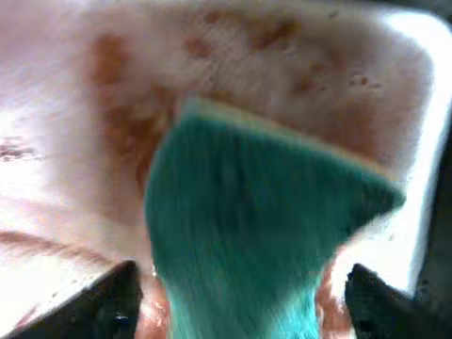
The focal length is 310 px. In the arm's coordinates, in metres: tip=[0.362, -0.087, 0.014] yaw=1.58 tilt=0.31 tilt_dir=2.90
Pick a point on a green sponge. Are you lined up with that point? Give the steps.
Green sponge: pixel (260, 217)
Going straight down, the gripper lands at: (237, 261)
Gap right in the picture ~ 0.008 m
Gap up in the picture ~ 0.016 m
Picture right, in the arm's axes = (cos(yaw), sin(yaw)) = (cos(1.58), sin(1.58)) = (-0.009, 1.000)
Picture up, in the arm's axes = (-sin(yaw), cos(yaw)) = (-1.000, -0.009)
Move = gap right * picture right + gap up * picture up = 0.008 * (-0.009, 1.000) + 0.016 * (-1.000, -0.009) = (-0.016, 0.008) m
New position = tip + move = (0.362, -0.087) + (-0.016, 0.008) = (0.346, -0.079) m
Distance to move = sqrt((-0.016)**2 + 0.008**2) = 0.018 m
Lined up (within 0.02 m)? 0.018 < 0.02, so yes
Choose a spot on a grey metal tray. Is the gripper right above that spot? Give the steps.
Grey metal tray: pixel (392, 66)
Going straight down, the gripper lands at: (237, 261)
Gap right in the picture ~ 0.052 m
Gap up in the picture ~ 0.067 m
Picture right, in the arm's axes = (cos(yaw), sin(yaw)) = (cos(1.58), sin(1.58)) = (-0.009, 1.000)
Picture up, in the arm's axes = (-sin(yaw), cos(yaw)) = (-1.000, -0.009)
Move = gap right * picture right + gap up * picture up = 0.052 * (-0.009, 1.000) + 0.067 * (-1.000, -0.009) = (-0.067, 0.051) m
New position = tip + move = (0.362, -0.087) + (-0.067, 0.051) = (0.295, -0.036) m
Distance to move = sqrt((-0.067)**2 + 0.051**2) = 0.084 m
Lined up (within 0.02 m)? 0.084 >= 0.02, so no
